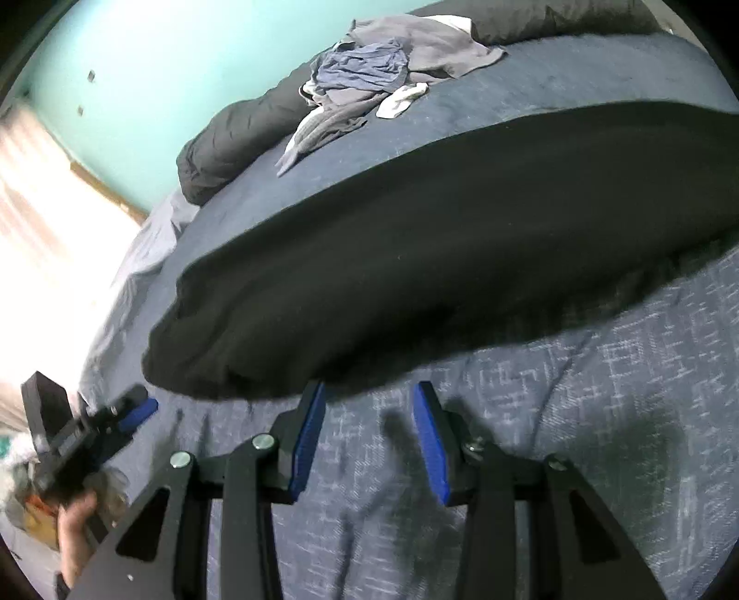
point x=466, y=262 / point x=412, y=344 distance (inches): 2.5
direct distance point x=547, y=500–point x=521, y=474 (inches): 0.5
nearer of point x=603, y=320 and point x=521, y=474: point x=521, y=474
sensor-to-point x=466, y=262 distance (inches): 4.6
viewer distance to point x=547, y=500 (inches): 2.1
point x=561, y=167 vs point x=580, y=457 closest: point x=580, y=457
